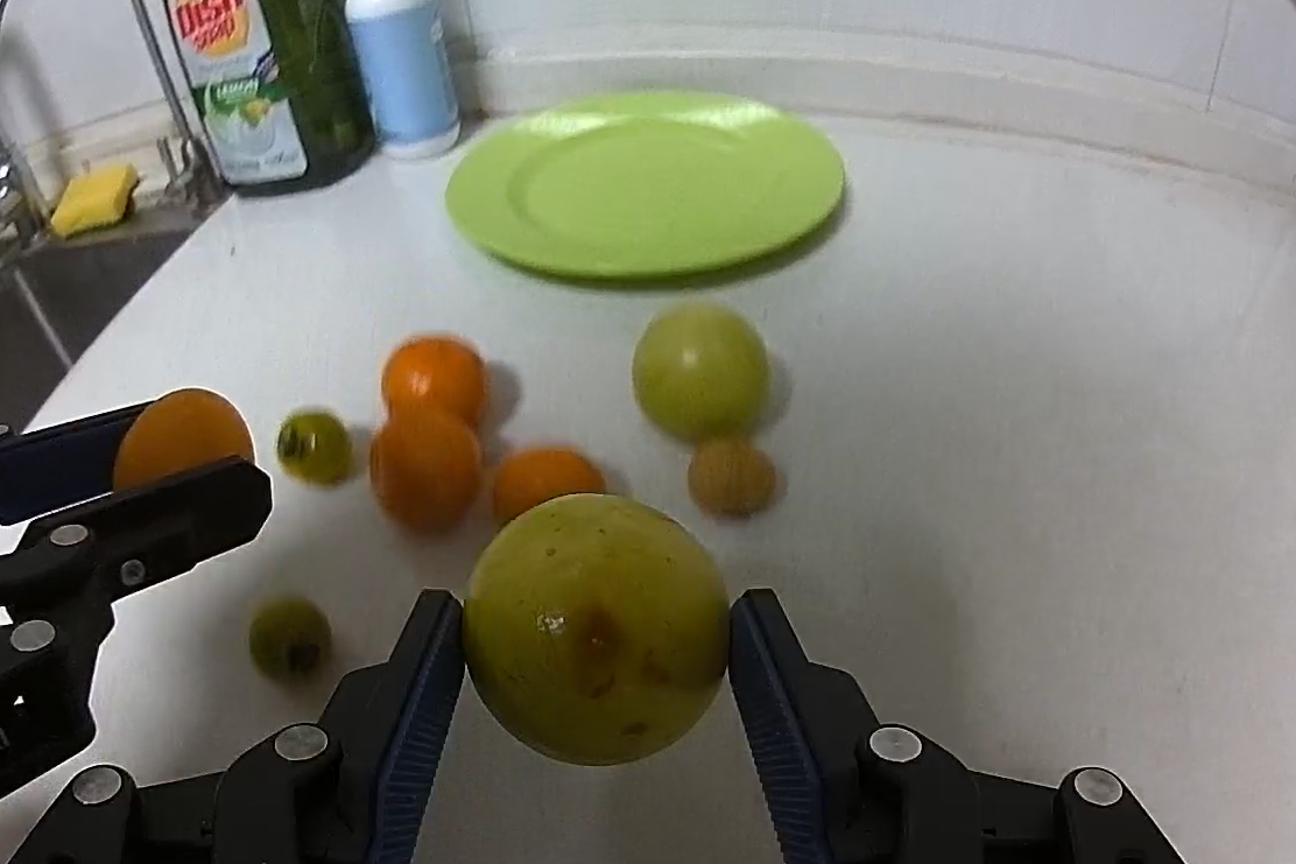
<question>Which way do you tap the small brown round fruit @ (732, 477), left or right in this view, to open the gap between it and the small green tomato @ (315, 445)? Return JSON.</question>
<answer>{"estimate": "right"}</answer>
<question>Suppose the picture is drawn on a screen starting at its top row. Which shows up first, the large yellow-green fruit @ (598, 629) or the small brown round fruit @ (732, 477)? Return JSON.</question>
<answer>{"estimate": "the small brown round fruit"}</answer>
<question>Would `dist(the large yellow-green fruit @ (598, 629)) > dist(the green apple-like fruit @ (699, 370))` evaluate to true, with dist measured from the camera? Return JSON.</question>
<answer>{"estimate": "no"}</answer>
<question>If the photo were cut vertically halfway between the small green tomato @ (315, 445) and the large yellow-green fruit @ (598, 629), would the small green tomato @ (315, 445) be on the right or left piece? Return JSON.</question>
<answer>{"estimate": "left"}</answer>
